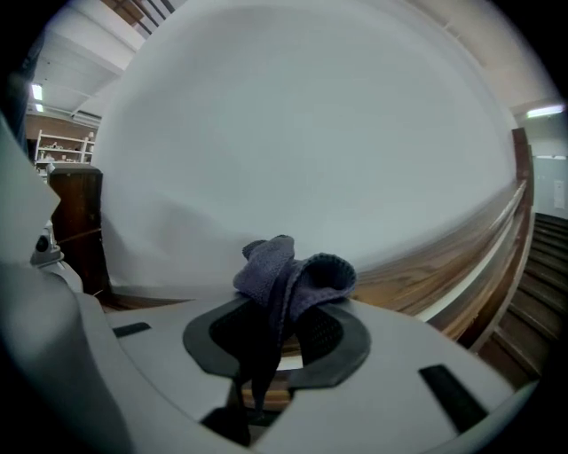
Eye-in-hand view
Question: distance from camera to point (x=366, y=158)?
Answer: 0.154 m

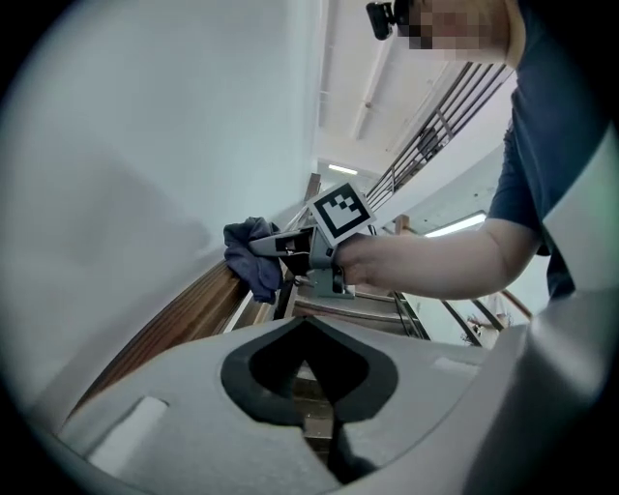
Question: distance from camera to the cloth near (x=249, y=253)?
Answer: 0.215 m

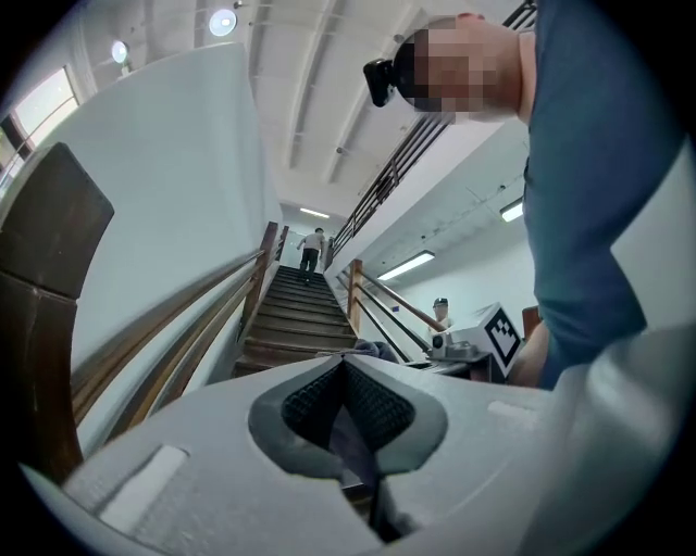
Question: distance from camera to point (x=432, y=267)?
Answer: 2.628 m

